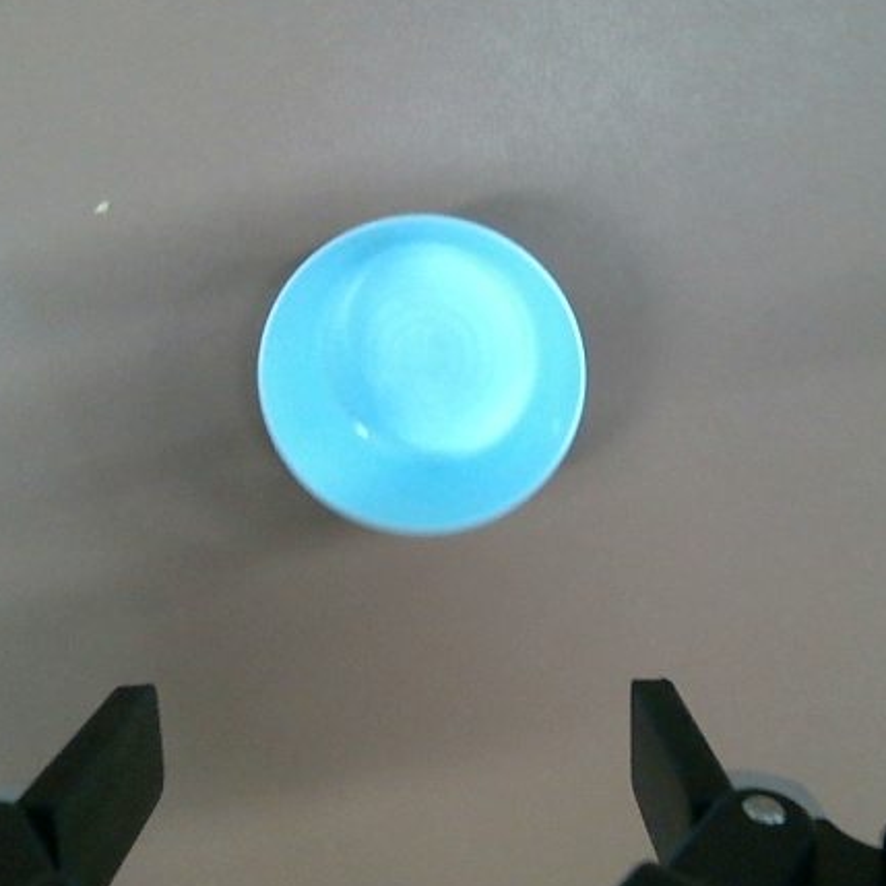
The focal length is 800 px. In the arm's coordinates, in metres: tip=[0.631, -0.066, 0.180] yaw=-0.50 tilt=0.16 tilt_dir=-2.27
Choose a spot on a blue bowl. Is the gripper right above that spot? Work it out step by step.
Blue bowl: at (422, 372)
Where the gripper would land: (433, 427)
Error right in the picture ≈ -0.004 m
Error up in the picture ≈ 0.024 m
Picture right, in the arm's axes = (cos(yaw), sin(yaw)) = (cos(-0.50), sin(-0.50)) = (0.878, -0.479)
Picture up, in the arm's axes = (-sin(yaw), cos(yaw)) = (0.479, 0.878)
Move = error right · picture right + error up · picture up = -0.004 · (0.878, -0.479) + 0.024 · (0.479, 0.878) = (0.008, 0.023) m
New position = tip + move = (0.631, -0.066) + (0.008, 0.023) = (0.639, -0.043) m
Distance to move = √(0.008² + 0.023²) = 0.024 m
Lined up (within 0.02 m)? 0.024 ≥ 0.02, so no
